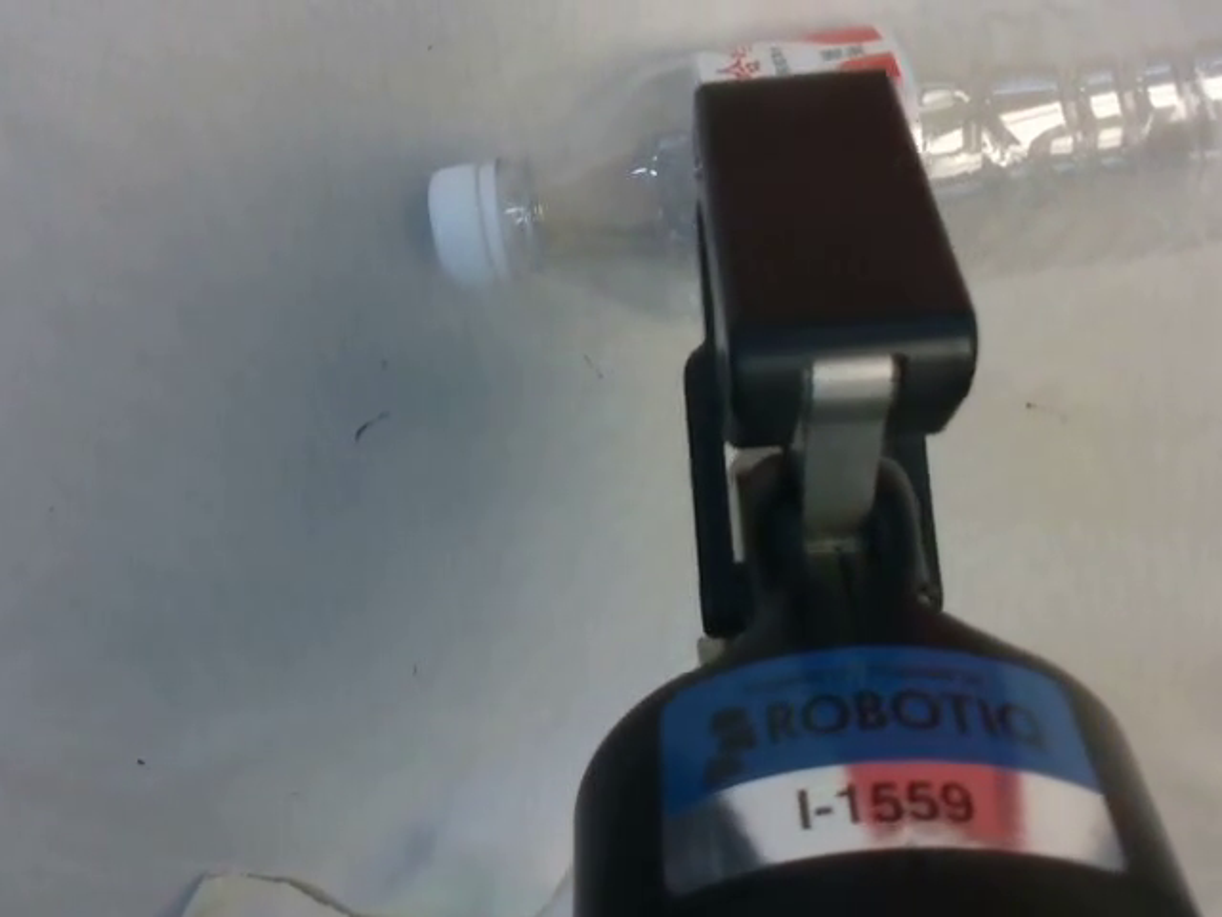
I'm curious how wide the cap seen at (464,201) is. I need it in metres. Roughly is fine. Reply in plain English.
A gripper closing on the cap seen at (464,201) needs an opening of about 0.02 m.
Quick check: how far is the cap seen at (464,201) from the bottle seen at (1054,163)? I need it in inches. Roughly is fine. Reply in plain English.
Going straight from the cap seen at (464,201) to the bottle seen at (1054,163) covers 6 in.
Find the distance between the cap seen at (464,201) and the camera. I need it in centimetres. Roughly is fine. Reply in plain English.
Along the camera's viewing axis, the cap seen at (464,201) is 30 cm out.
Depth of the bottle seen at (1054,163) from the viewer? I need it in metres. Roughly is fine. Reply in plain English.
From where the picture was taken, the bottle seen at (1054,163) is about 0.28 m away.
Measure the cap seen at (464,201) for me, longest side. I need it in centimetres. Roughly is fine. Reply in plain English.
Measured end to end, the cap seen at (464,201) is approximately 3 cm.
